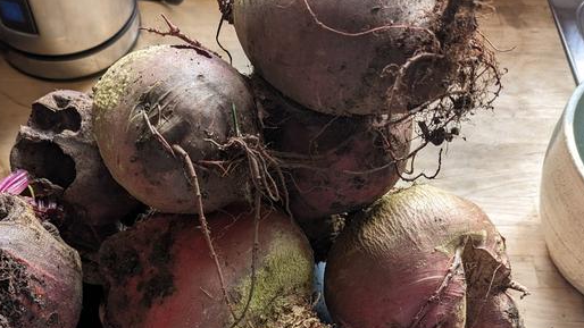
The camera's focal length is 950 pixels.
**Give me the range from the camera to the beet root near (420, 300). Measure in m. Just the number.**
0.389

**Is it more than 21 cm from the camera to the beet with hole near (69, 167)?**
yep

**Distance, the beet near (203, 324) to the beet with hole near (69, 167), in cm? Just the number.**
10.4

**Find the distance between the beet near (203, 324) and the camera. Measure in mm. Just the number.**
385

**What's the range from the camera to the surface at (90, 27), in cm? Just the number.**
57.5

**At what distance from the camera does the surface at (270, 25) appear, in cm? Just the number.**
35.4

